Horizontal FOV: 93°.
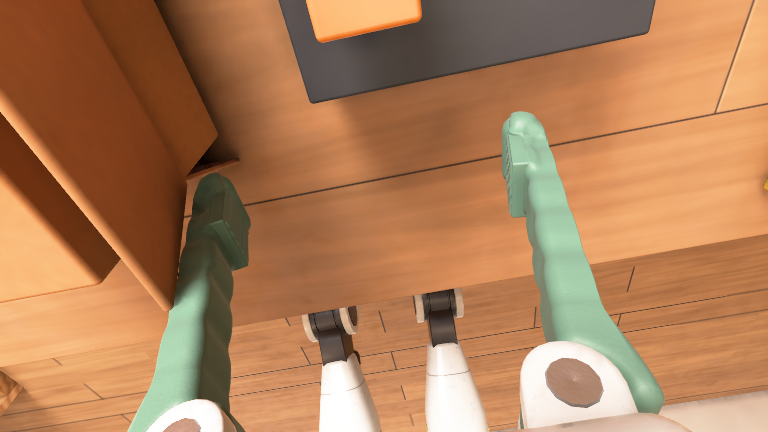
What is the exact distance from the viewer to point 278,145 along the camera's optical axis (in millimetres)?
249

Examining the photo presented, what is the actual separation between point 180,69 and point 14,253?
124 millimetres

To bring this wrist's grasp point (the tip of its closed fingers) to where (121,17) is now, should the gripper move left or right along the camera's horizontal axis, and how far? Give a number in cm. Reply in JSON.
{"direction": "left", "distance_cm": 10.7}

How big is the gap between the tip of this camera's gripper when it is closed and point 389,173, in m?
0.092

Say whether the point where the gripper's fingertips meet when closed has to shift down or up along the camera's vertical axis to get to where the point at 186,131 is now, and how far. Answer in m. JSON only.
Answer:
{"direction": "up", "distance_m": 0.024}

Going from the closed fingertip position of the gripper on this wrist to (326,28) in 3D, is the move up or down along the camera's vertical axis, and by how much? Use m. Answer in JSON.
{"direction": "up", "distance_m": 0.037}

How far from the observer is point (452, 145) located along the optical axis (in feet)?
0.843

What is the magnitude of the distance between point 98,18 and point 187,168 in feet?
0.229

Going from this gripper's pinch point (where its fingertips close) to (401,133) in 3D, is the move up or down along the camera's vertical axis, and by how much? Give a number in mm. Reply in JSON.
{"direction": "up", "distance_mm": 36}

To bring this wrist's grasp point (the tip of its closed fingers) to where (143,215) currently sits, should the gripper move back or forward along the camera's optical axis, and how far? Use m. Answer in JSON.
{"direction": "back", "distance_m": 0.064}

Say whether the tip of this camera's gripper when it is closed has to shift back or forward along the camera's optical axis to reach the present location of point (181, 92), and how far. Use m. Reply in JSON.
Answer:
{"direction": "forward", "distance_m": 0.019}

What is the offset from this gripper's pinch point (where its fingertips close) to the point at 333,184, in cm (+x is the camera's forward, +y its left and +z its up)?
(9.4, 3.0, 0.2)

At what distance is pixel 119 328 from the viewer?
344 mm

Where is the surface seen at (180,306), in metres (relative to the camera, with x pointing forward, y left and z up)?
(0.107, 0.060, -0.027)

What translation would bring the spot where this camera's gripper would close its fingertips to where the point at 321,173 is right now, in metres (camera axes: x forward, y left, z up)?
(0.088, 0.038, 0.010)

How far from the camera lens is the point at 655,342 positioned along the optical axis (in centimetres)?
169.5

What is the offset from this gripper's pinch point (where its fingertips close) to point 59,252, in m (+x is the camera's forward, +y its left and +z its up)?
(-0.061, 0.095, -0.032)

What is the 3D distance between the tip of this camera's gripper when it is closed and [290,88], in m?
0.094

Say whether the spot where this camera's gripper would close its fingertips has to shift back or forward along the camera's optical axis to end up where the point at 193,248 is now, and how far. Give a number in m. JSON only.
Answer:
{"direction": "back", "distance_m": 0.045}
